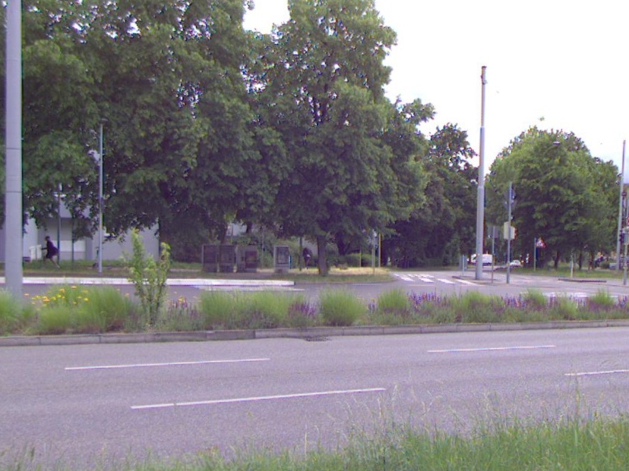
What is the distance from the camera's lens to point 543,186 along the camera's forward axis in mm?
62981

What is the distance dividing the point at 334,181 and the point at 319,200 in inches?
66.5

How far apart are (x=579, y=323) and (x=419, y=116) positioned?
19.4 meters

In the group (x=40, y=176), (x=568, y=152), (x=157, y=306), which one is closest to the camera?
(x=157, y=306)

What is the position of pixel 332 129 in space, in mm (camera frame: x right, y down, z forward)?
(788, -4353, 32171)

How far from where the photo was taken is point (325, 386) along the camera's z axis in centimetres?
856

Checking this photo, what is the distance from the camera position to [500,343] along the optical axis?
1335 centimetres

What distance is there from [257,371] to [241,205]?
28677 mm

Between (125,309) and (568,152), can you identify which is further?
(568,152)

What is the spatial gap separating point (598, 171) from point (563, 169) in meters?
5.99

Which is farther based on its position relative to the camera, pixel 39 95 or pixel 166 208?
pixel 166 208

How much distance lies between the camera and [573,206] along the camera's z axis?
60579 millimetres

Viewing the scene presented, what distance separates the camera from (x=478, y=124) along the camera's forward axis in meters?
42.1

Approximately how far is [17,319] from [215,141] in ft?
75.9

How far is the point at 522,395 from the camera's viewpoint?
8.07 meters

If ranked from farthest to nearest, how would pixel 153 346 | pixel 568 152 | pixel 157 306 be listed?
pixel 568 152, pixel 157 306, pixel 153 346

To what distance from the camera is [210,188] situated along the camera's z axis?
32410 mm

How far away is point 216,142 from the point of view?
108 feet

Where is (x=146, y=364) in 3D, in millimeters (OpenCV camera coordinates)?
(-2277, 1689, 10130)

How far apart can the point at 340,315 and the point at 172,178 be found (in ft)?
58.5

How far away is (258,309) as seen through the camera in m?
15.1

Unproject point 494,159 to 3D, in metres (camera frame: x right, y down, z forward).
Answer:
(16.39, -6.62, 68.21)

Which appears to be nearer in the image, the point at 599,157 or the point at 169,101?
the point at 169,101
